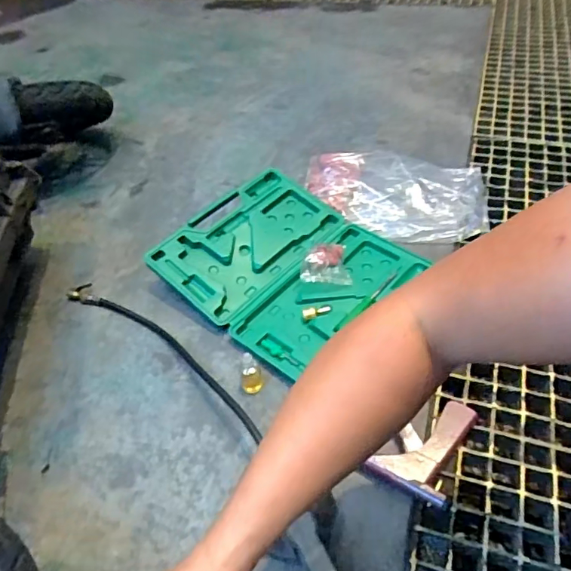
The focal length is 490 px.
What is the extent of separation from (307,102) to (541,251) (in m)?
1.25

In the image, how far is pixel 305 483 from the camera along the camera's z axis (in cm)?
35.0

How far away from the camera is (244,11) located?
2039 millimetres

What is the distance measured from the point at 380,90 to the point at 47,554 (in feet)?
4.53

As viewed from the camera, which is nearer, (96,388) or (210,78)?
(96,388)

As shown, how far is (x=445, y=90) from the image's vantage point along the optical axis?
4.693ft

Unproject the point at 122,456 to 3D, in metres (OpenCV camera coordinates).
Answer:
(-0.223, 0.235, 0.673)

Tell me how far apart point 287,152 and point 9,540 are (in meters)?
0.99

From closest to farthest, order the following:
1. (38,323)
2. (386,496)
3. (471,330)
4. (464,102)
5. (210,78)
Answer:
(471,330) < (386,496) < (38,323) < (464,102) < (210,78)

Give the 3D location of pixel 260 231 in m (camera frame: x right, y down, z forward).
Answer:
(-0.047, -0.102, 0.924)

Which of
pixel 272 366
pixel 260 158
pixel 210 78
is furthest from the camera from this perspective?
pixel 210 78

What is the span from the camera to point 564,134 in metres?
1.20

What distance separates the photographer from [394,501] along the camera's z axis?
596 millimetres

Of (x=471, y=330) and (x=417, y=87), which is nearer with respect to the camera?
(x=471, y=330)

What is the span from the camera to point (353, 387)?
35.1 cm

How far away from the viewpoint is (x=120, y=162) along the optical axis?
1200 mm

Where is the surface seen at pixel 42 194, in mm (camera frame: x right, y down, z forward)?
(-544, -203, 1107)

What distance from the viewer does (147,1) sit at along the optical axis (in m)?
2.21

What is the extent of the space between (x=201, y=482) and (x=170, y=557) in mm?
93

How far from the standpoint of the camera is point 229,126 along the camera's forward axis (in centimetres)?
132.1

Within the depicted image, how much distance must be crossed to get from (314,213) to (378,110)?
22.40 inches

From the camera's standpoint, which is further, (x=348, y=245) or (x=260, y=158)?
(x=260, y=158)

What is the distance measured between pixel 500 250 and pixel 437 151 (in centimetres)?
99.2
